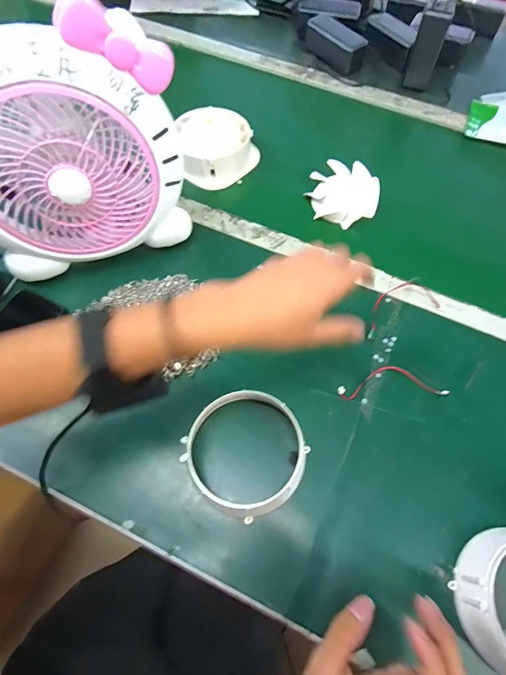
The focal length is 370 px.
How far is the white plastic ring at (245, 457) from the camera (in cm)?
38.9
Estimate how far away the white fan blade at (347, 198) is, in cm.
59.7
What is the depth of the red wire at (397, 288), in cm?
51.2
